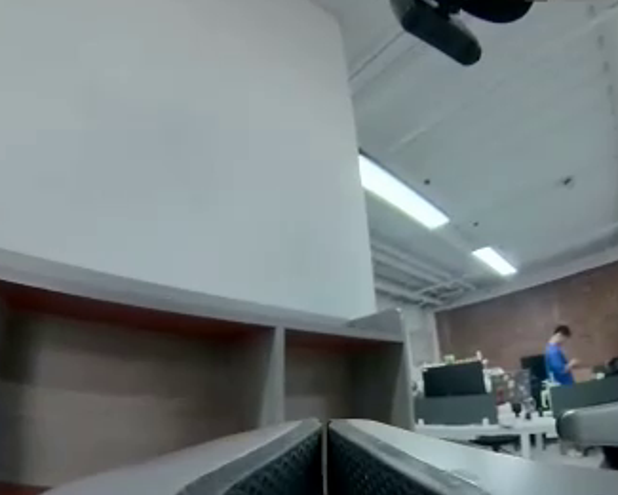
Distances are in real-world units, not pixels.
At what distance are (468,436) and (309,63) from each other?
2794mm

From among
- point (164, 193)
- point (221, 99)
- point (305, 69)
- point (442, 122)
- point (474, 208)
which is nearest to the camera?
point (164, 193)

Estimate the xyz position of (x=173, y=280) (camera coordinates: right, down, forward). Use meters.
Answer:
(-0.195, 0.045, 0.393)

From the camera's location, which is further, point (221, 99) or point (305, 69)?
point (305, 69)

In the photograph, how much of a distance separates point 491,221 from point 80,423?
13.157 feet

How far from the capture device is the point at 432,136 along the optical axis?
84.92 inches

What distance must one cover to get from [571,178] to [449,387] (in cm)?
255.4

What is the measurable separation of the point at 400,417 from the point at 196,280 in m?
0.400

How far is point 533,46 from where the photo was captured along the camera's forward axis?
1.346m

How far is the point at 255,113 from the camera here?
0.642 meters

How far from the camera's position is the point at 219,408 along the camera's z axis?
0.359 meters

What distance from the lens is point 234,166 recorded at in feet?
1.782

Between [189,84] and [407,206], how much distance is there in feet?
6.362

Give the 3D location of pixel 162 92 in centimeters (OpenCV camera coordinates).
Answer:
(-28.3, -30.6, 50.1)

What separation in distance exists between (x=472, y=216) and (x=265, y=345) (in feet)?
11.626

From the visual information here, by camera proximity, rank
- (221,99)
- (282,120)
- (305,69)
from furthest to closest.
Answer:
1. (305,69)
2. (282,120)
3. (221,99)

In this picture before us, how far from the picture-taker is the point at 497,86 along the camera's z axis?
165.6 cm

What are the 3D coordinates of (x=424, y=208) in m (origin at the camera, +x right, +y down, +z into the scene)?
(0.927, -0.326, 2.216)

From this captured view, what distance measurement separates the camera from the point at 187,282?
40.4 cm

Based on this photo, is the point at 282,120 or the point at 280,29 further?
the point at 280,29

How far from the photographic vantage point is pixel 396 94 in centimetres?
181.3

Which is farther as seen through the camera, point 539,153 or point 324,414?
point 539,153

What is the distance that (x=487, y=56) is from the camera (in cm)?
147.5
